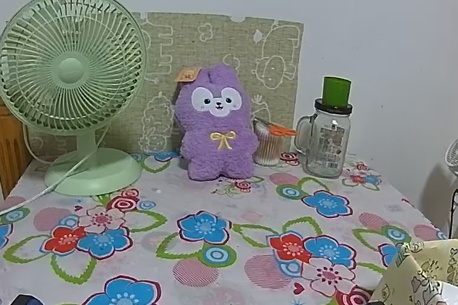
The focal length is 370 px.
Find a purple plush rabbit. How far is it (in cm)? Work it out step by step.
Position in the image: (212, 109)
Opposite edges: (182, 127), (251, 118)
Size in pixels = √((251 - 182)² + (127 - 118)²) = 70 px
Physical size ≈ 12.5 cm
Distance from the camera = focal length · physical size / size in pixels = 370 · 12.5 / 70 = 66.1 cm
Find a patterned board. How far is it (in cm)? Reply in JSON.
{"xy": [262, 49], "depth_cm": 70.5}
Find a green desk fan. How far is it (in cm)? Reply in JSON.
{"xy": [71, 58], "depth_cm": 44.7}
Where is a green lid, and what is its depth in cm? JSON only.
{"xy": [336, 87], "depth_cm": 61.9}
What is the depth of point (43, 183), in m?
0.624
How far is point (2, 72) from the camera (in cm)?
45.4
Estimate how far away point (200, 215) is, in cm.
54.7
